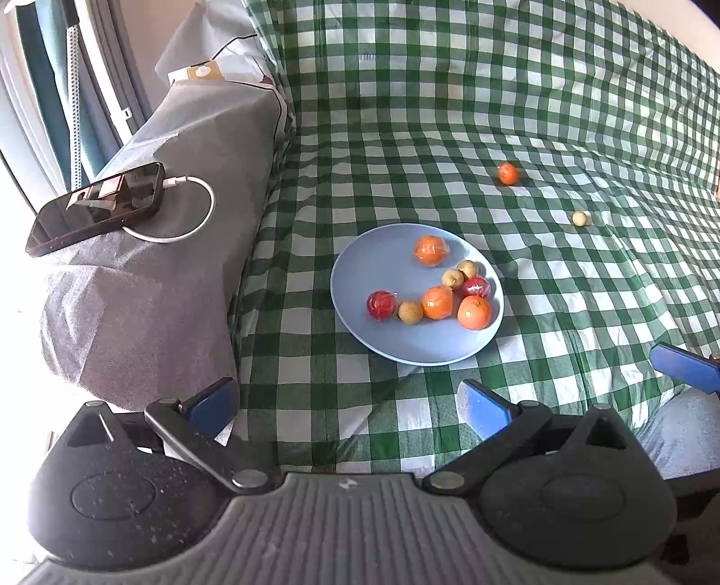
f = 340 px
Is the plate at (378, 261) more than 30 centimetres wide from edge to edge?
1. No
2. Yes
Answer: 1
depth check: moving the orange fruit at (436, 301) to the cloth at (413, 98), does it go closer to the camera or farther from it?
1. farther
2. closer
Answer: 1
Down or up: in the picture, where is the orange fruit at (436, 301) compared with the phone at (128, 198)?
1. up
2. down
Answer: 2
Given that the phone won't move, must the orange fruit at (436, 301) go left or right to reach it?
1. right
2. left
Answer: 2
